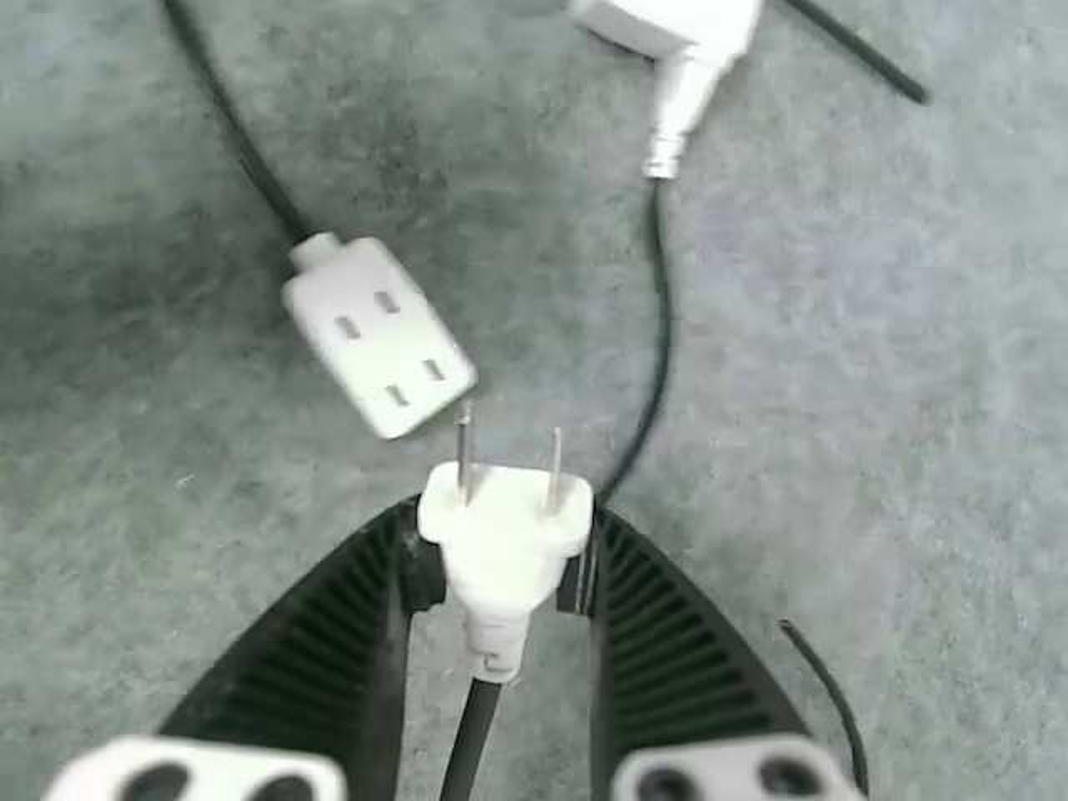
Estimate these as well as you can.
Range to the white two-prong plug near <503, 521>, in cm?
12.3 centimetres
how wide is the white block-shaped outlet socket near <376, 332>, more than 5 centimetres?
no
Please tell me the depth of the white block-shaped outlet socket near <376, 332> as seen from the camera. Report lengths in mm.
199 millimetres
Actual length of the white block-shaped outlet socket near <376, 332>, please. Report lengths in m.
0.058 metres
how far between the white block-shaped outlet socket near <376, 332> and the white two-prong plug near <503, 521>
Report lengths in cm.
9.4 centimetres
